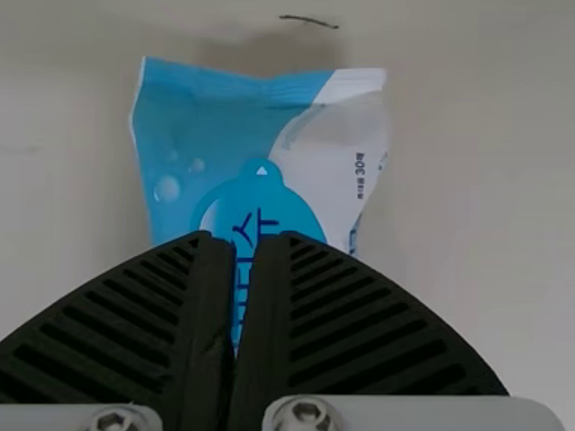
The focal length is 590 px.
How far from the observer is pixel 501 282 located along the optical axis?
0.24m

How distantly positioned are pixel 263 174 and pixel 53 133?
0.309ft

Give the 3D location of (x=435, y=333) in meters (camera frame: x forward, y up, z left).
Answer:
(0.091, -0.018, -0.023)

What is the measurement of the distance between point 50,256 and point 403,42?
15.7 centimetres

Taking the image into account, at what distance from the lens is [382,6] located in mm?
223

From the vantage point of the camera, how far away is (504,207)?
0.24 meters

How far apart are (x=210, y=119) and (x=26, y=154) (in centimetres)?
8.2

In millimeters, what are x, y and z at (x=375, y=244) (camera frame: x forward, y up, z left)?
(235, -12, -35)

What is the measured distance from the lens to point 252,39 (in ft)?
0.72

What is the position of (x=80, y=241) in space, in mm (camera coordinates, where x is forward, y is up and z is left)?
(221, -10, 78)

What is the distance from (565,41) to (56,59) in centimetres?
19.7

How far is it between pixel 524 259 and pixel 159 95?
16.1cm

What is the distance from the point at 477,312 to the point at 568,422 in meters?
0.07

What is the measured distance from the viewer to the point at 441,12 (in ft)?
0.74

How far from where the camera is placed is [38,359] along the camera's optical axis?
0.09m

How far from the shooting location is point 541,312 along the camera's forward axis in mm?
247

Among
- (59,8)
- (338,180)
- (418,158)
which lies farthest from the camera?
(418,158)

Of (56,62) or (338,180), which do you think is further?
(56,62)

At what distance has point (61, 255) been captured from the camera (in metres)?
0.22

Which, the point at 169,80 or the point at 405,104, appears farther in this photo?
the point at 405,104

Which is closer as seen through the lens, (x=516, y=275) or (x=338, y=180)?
(x=338, y=180)

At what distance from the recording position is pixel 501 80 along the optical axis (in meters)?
0.23

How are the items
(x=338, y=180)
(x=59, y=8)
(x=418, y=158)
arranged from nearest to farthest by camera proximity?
(x=338, y=180) < (x=59, y=8) < (x=418, y=158)
